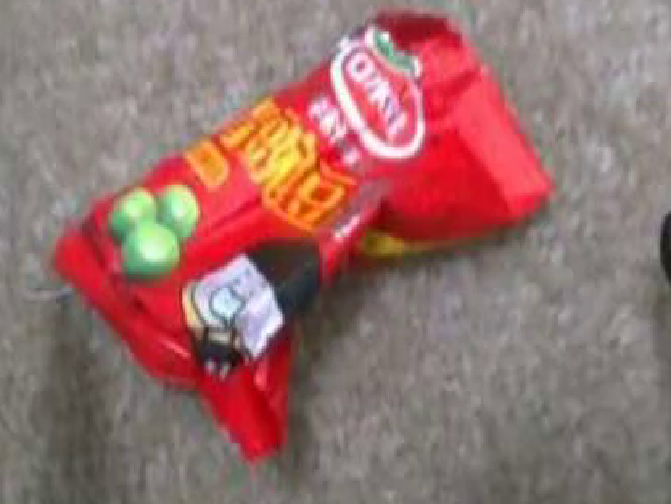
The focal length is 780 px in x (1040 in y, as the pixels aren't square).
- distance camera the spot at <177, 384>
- 13.8 cm
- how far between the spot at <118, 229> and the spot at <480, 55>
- 7.0 cm
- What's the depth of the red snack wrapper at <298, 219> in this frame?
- 12.9 cm
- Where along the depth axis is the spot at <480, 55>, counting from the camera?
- 14.7 cm
